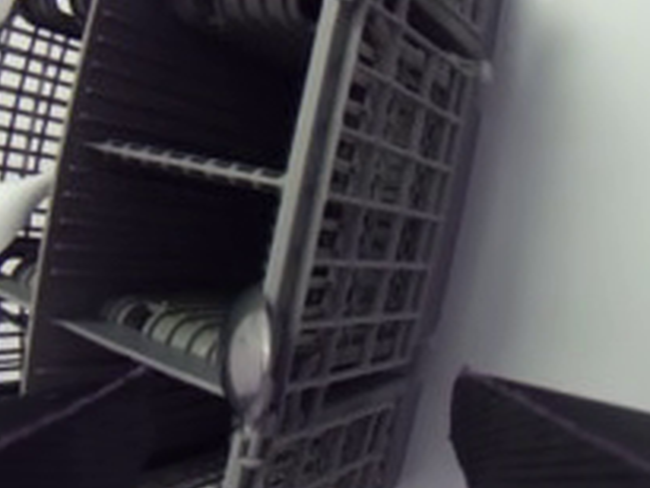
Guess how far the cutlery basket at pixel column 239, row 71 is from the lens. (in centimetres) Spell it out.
twenty-four centimetres
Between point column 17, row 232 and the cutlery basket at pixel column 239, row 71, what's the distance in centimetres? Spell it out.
nine centimetres
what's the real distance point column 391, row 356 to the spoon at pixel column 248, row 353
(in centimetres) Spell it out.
seven centimetres
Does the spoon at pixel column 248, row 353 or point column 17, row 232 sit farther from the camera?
point column 17, row 232
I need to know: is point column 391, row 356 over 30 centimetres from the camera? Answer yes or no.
no
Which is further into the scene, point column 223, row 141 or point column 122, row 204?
point column 223, row 141
